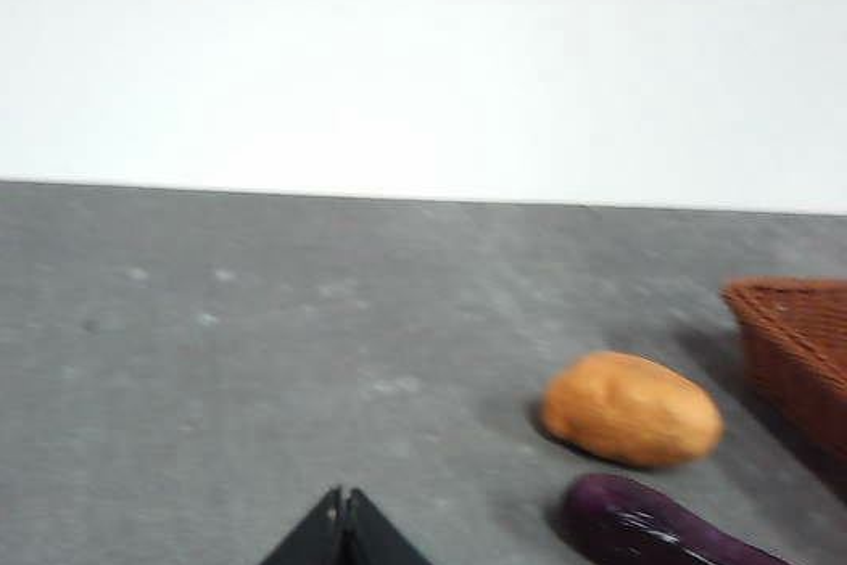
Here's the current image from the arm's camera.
Prompt: Which side of the photo, top or bottom, should a crop start from so that the dark purple eggplant at [644, 538] disappears before the potato at [627, 409]?
Response: Bottom.

Prompt: A person stands in front of the camera, facing it. Which of their hands, left or right, is nearer to the potato at [627, 409]?
Response: Left.

Prompt: Would a gripper entering from the left border of the photo reach the basket at [780, 366] sooner than one entering from the right border?
Response: No.

Prompt: With pixel columns counted from the left edge, is the centre column minus the dark purple eggplant at [644, 538]'s column positive or negative?
Response: Negative.

Prompt: If this image were displayed mirrored, would the potato at [627, 409] show up on the right or left half?
Response: Left.

